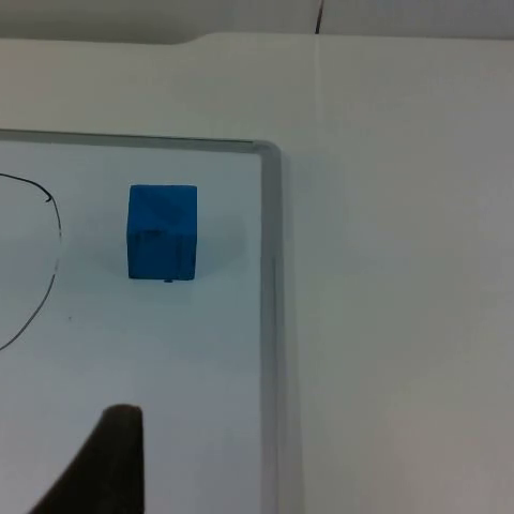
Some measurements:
Query: Tell me the width of the blue cube in the real world. [mm] A rough figure will do. Say it as you would aloud.
Result: Forty-eight millimetres.
Query: Roughly how long would you say the blue cube is? [mm] A rough figure will do. Say it as you would aloud.
Result: Sixty-eight millimetres.
Query: What's the range from the camera to the blue cube? [mm] A rough figure will do. Say it as you would aloud.
Result: Four hundred fifty-seven millimetres.
